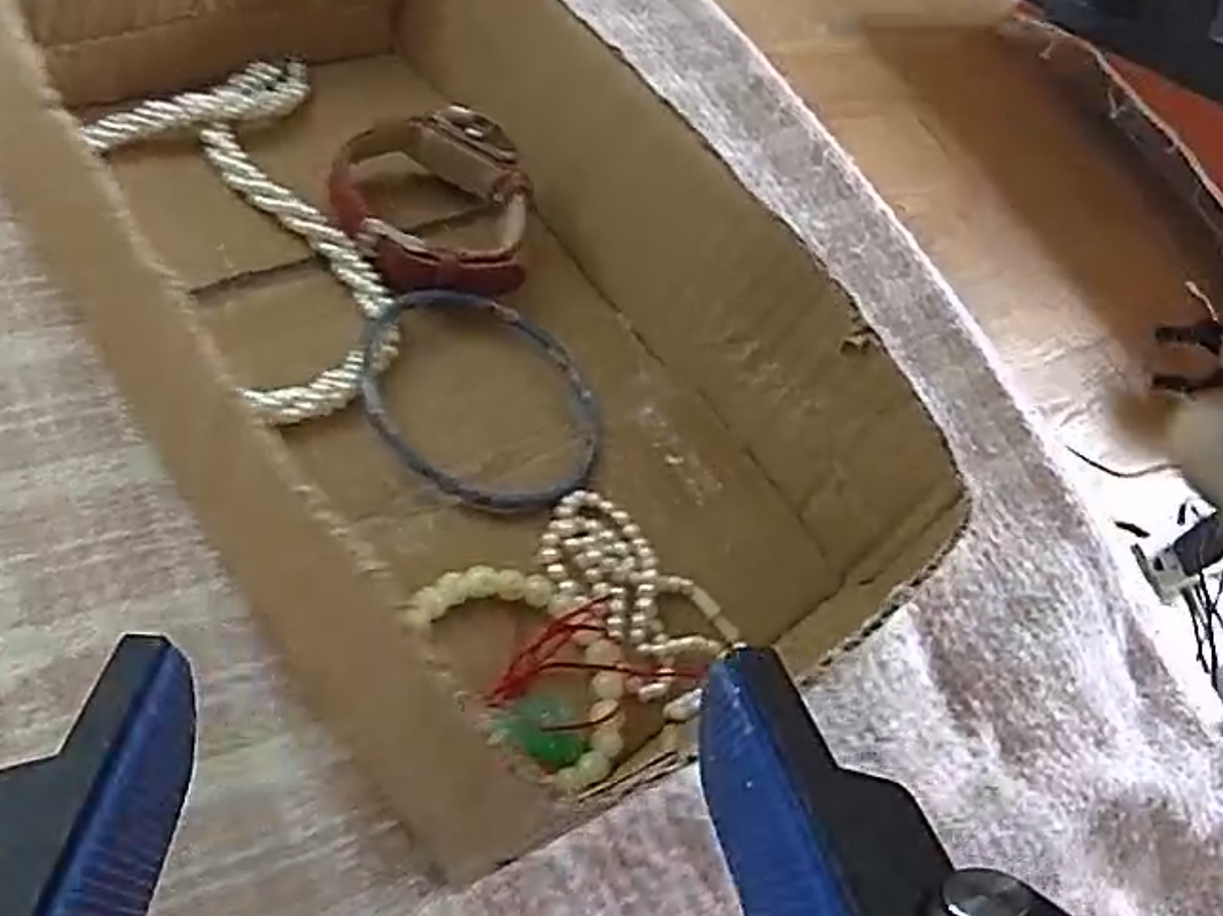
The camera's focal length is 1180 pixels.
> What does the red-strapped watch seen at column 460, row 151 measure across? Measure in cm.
Approximately 6.1 centimeters
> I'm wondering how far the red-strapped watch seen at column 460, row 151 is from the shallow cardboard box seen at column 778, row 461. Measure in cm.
Approximately 13.3 centimeters
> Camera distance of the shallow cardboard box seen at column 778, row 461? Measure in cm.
Approximately 34.0 centimeters
